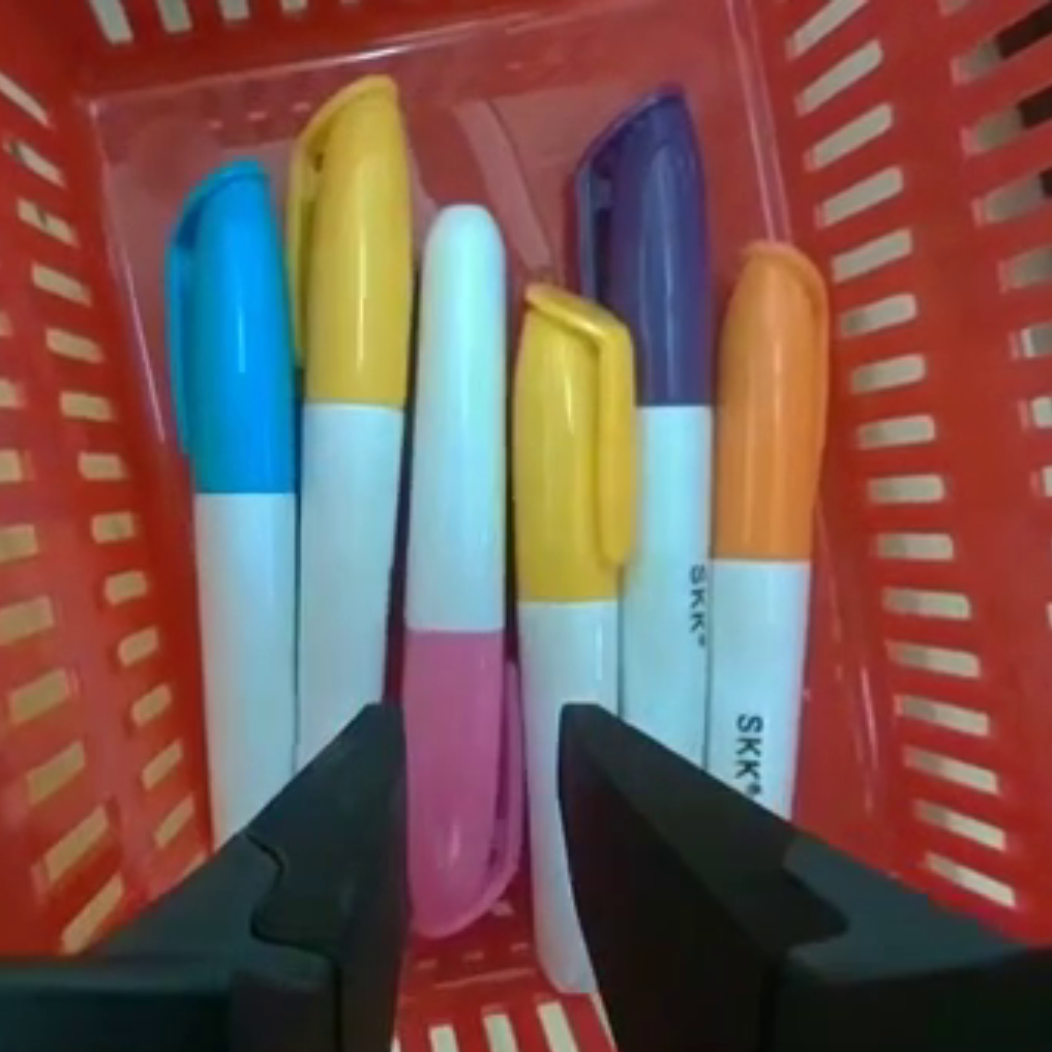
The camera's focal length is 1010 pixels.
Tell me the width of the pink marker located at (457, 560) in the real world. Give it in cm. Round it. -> About 1 centimetre
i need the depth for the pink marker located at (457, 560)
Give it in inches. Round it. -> About 5 inches
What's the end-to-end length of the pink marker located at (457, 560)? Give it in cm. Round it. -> About 9 centimetres
